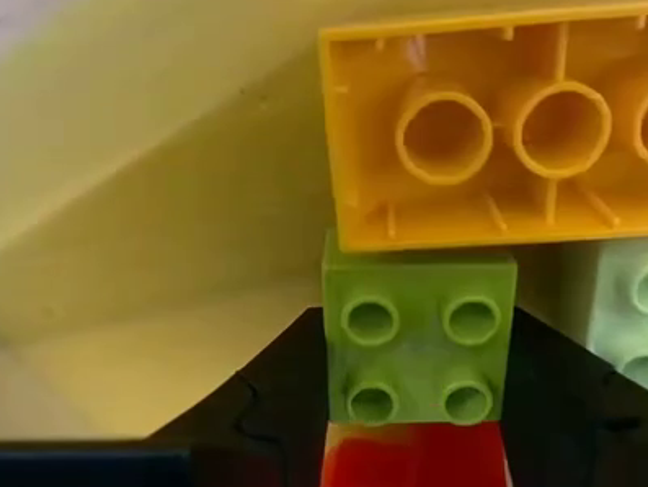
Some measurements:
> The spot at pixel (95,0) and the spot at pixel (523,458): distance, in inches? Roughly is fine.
4 inches
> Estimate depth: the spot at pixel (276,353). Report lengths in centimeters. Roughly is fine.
8 centimeters
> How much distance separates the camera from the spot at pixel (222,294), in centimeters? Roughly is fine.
11 centimeters
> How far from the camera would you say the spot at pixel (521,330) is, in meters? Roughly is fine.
0.09 meters
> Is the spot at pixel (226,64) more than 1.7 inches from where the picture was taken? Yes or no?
yes
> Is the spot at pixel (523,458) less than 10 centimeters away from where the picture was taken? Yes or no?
yes
